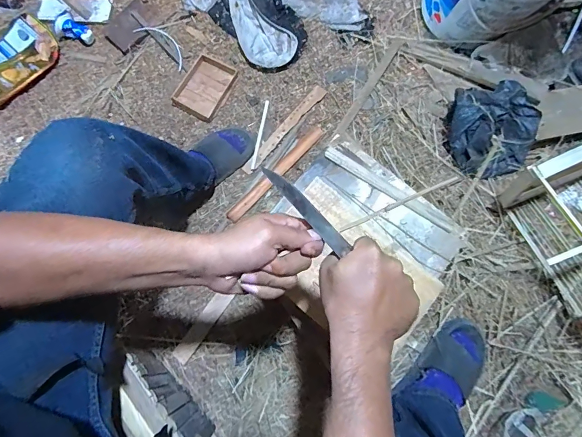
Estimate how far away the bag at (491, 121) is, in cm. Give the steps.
Opposite edges: (501, 80), (501, 175)
Physical size: about 22.8 cm
Size in the image = 175 - 80 = 95 px
Focal length: about 370 px
Depth = focal length * physical size / size in the image = 370 * 22.8 / 95 = 88.8 cm
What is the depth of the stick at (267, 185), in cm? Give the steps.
Opposite edges: (321, 127), (229, 220)
Physical size: about 32.8 cm
Size in the image = sqrt((321 - 229)^2 + (220 - 127)^2) = 131 px
Depth = focal length * physical size / size in the image = 370 * 32.8 / 131 = 92.6 cm
